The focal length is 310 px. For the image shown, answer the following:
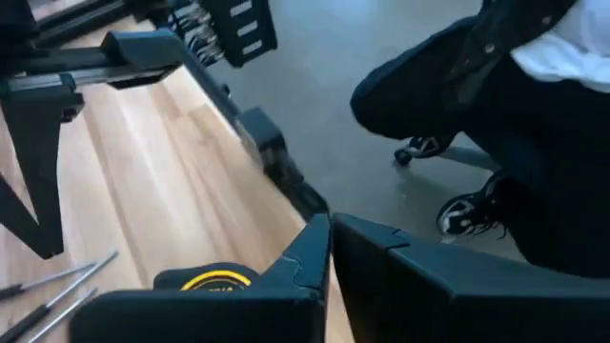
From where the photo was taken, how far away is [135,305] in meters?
0.035

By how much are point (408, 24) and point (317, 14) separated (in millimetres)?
524

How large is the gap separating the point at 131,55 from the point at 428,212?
102.5cm

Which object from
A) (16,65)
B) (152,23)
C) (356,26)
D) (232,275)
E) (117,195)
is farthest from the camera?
(356,26)

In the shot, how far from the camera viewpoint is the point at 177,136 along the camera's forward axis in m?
0.344

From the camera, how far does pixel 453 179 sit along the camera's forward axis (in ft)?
3.588

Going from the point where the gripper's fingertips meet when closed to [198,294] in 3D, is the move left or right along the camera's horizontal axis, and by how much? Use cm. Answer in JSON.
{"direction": "left", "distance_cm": 2.3}

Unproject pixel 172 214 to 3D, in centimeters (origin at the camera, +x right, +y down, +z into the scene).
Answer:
(-12.7, 3.8, 28.8)

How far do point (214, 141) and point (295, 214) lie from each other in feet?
0.424

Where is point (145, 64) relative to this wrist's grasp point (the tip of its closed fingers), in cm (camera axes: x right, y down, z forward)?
(-9.7, -7.8, 5.5)

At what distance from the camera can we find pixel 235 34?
2.054ft

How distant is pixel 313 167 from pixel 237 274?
3.335 ft

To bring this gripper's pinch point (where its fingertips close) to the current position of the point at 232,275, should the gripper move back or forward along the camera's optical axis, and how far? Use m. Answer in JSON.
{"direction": "forward", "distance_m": 0.079}

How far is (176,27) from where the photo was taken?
532 millimetres

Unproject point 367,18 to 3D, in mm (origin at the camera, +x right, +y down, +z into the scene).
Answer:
(338, -880, 1735)

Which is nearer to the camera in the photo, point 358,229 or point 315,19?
point 358,229

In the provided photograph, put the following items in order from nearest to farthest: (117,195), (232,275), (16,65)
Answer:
(16,65), (232,275), (117,195)

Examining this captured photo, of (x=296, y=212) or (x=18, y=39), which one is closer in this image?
(x=18, y=39)

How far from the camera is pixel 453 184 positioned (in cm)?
108.1

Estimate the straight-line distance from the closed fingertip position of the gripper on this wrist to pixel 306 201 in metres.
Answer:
0.166

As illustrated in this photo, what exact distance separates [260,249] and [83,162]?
0.793ft

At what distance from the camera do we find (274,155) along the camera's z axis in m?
0.264

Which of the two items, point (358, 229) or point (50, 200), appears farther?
point (50, 200)

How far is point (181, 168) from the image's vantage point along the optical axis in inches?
12.49

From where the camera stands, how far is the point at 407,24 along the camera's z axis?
1665mm

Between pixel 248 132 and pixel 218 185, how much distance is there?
0.071 metres

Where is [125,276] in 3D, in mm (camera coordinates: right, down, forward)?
(-155, 87, 260)
